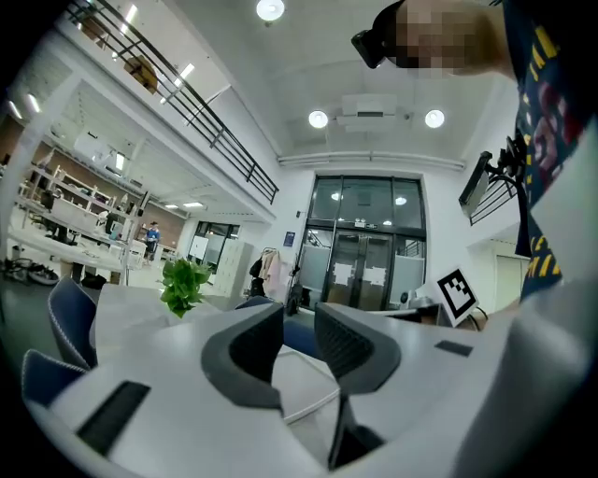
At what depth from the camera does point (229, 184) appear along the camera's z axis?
2.767 m

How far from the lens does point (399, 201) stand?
11.896 ft

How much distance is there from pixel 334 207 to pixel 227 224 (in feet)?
13.849

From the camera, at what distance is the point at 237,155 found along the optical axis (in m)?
3.092

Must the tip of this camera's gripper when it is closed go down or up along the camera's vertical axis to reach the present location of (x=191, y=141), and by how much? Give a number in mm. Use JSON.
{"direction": "up", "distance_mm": 1600}

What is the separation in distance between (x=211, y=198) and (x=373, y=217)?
4.810 meters

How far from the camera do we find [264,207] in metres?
3.939

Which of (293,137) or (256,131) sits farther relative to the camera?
(293,137)

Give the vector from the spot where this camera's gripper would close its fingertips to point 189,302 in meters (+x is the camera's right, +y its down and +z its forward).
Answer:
(-0.473, 0.229, 0.369)

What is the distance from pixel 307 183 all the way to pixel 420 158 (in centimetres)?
350.0

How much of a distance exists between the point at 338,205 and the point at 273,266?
265.0cm

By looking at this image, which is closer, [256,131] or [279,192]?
[256,131]

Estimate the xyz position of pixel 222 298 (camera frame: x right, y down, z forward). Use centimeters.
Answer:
(-205.6, 169.8, 337.7)

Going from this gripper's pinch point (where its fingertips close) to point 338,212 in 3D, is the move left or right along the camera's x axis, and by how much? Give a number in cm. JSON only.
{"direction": "right", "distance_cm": 120.1}

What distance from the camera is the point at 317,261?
12.827ft

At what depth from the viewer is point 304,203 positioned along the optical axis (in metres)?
4.283

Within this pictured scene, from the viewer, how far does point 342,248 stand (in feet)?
12.453

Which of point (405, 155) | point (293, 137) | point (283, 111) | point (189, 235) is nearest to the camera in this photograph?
point (405, 155)

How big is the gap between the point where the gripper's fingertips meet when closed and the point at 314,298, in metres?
3.927

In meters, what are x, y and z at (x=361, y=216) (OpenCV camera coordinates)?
(1.818, -0.577, 3.901)

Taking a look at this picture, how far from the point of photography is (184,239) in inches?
220.36

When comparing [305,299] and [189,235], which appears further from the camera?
[189,235]

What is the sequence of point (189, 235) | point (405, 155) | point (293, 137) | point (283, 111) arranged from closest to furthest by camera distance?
point (405, 155) → point (283, 111) → point (293, 137) → point (189, 235)

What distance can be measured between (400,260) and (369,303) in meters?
1.399

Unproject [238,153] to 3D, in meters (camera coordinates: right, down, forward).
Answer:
(-1.461, -2.009, 3.006)

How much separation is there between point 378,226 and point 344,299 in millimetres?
2171

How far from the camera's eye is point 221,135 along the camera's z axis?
248.8cm
